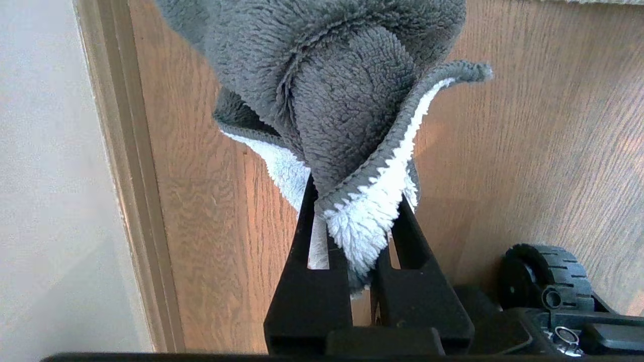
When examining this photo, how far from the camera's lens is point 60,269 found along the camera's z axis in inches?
13.81

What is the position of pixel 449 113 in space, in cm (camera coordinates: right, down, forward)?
(17.9, -10.2, 45.2)

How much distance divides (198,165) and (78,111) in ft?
0.547

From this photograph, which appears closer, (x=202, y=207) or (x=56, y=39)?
(x=56, y=39)

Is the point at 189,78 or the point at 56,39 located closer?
the point at 56,39

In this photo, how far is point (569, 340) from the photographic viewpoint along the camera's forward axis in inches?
14.31

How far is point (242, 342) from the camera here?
0.659m

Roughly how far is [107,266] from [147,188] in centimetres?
11.4

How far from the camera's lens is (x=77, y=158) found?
35.4 centimetres

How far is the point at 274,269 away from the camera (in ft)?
1.887

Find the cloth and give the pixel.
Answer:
(342, 101)

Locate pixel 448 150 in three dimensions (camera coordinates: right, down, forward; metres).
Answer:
(0.186, -0.054, 0.475)

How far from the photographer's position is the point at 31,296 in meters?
0.319

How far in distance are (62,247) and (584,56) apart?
0.658 m

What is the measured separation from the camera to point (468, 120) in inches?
17.92

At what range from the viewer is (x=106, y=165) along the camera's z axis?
0.403m

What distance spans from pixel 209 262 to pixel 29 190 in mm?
305

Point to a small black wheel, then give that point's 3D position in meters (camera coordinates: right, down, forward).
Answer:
[546, 274], at (0.309, 0.119, 0.445)

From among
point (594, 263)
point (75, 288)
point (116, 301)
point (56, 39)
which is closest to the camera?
point (56, 39)
